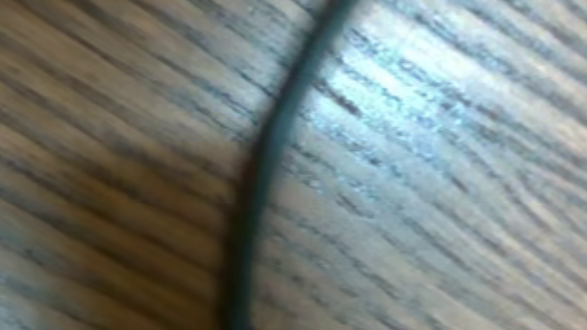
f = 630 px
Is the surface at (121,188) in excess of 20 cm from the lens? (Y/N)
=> N
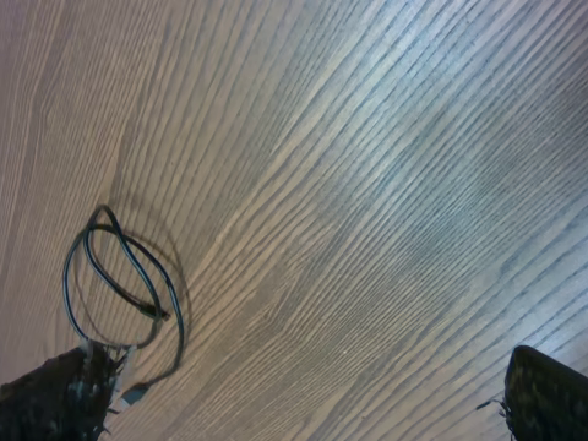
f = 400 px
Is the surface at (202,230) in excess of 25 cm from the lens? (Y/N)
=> Y
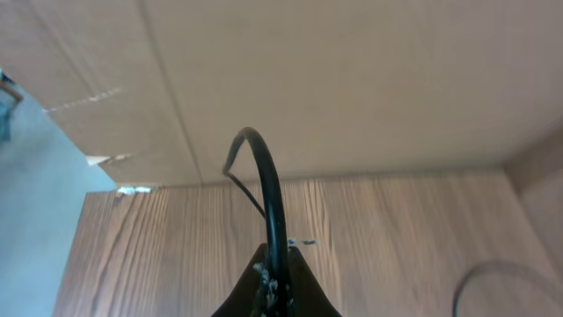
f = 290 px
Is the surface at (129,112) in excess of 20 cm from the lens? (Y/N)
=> Y
